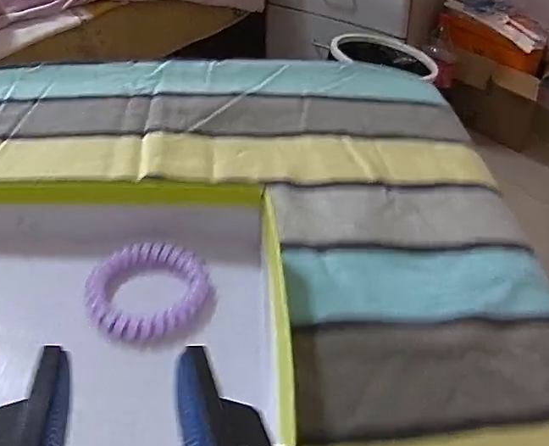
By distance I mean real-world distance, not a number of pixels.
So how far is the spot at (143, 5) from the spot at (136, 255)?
91.2 cm.
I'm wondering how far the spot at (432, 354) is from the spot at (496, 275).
6.7 cm.
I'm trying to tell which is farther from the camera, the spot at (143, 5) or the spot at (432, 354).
The spot at (143, 5).
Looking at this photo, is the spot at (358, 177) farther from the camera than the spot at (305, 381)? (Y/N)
Y.
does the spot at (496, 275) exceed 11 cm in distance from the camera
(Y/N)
Y.
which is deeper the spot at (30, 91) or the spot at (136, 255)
The spot at (30, 91).
